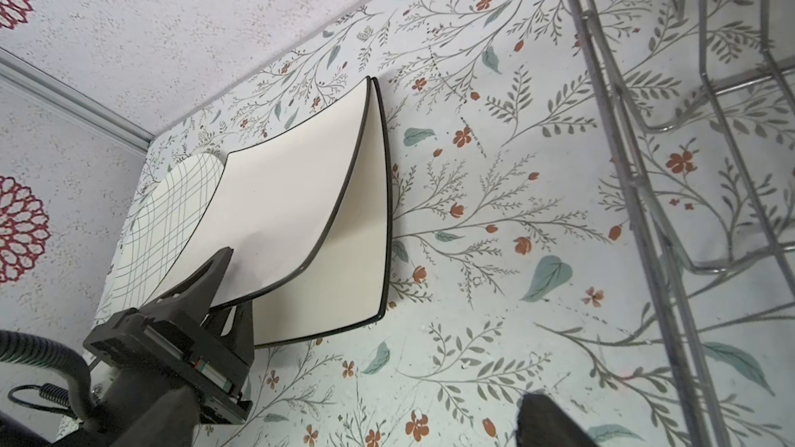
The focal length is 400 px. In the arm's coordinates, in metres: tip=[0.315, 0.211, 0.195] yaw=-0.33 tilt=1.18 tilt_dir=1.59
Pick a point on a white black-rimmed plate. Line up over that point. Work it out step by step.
White black-rimmed plate: pixel (347, 261)
Where the gripper would land: (572, 446)
Gap right in the picture ≈ -0.145 m
Gap up in the picture ≈ 0.135 m
Picture right, in the arm's axes = (cos(yaw), sin(yaw)) = (cos(-0.33), sin(-0.33)) = (0.946, -0.324)
Picture up, in the arm's axes = (-sin(yaw), cos(yaw)) = (0.324, 0.946)
Move = gap right * picture right + gap up * picture up = -0.145 * (0.946, -0.324) + 0.135 * (0.324, 0.946) = (-0.093, 0.175) m
Goal = tip + move = (0.315, 0.211) + (-0.093, 0.175) = (0.222, 0.386) m
Length of the move = sqrt((-0.093)^2 + 0.175^2) = 0.198 m
Lined up before the move (within 0.02 m)? 0.198 >= 0.02, so no
